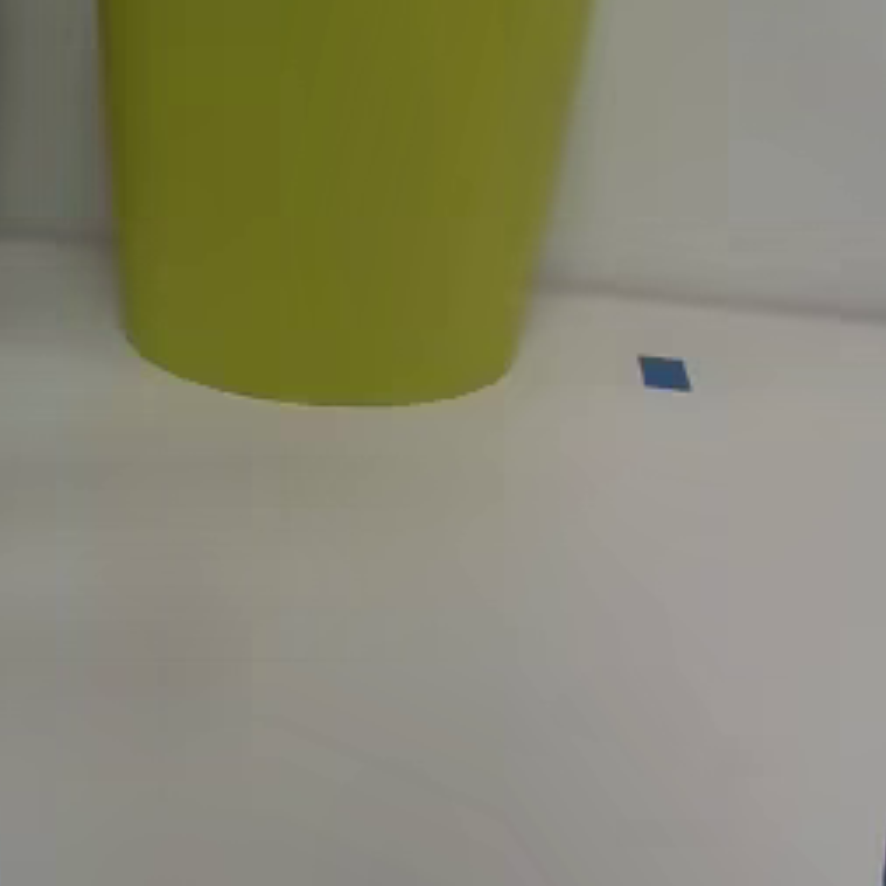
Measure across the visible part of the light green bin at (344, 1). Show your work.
True size ≈ 16.5 cm
Edge pixels: (103, 21), (575, 59)
Size in the image = √((575 − 103)² + (59 − 21)²) = 474 px
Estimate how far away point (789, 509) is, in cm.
45.2
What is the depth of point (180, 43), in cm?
45.1
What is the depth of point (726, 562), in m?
0.41
